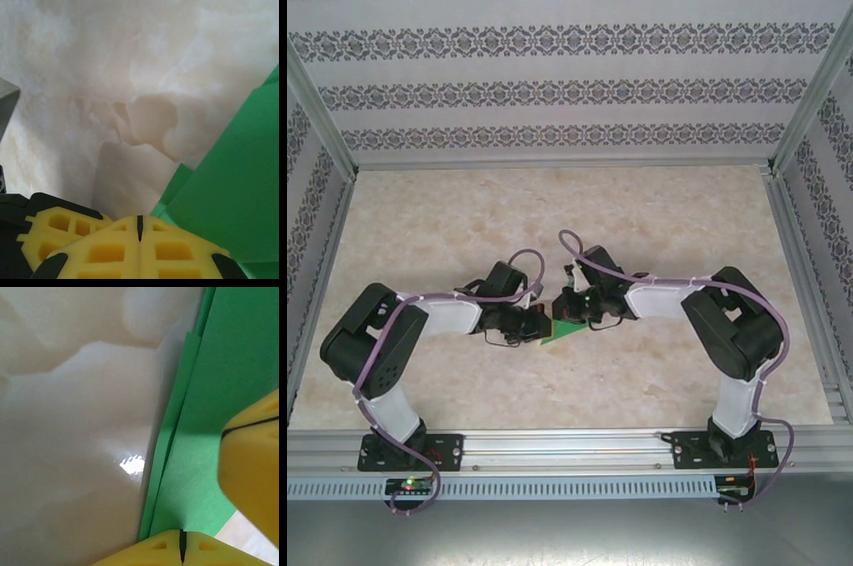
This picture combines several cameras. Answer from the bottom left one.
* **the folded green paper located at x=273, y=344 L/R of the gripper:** right
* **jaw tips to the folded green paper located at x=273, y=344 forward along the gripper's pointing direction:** 3.5 cm
